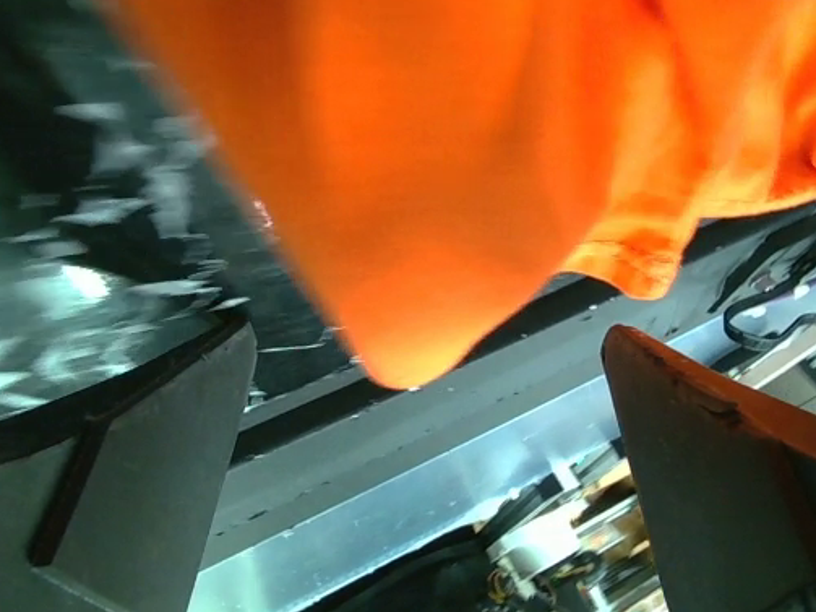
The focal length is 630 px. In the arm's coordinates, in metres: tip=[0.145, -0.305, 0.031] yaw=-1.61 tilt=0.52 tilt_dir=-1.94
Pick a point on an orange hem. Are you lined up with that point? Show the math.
Orange hem: pixel (446, 103)
Going straight down, the gripper lands at: (385, 269)
Gap right in the picture: about 0.004 m
Gap up in the picture: about 0.071 m
Picture right, in the arm's axes = (cos(yaw), sin(yaw)) = (cos(-1.61), sin(-1.61)) = (-0.039, -0.999)
Picture up, in the arm's axes = (-sin(yaw), cos(yaw)) = (0.999, -0.039)
Move = gap right * picture right + gap up * picture up = 0.004 * (-0.039, -0.999) + 0.071 * (0.999, -0.039) = (0.071, -0.007) m
Target = tip + move = (0.145, -0.305) + (0.071, -0.007) = (0.216, -0.312) m
Length of the move = sqrt(0.071^2 + (-0.007)^2) = 0.071 m
Lined up (within 0.02 m)? 0.071 >= 0.02, so no
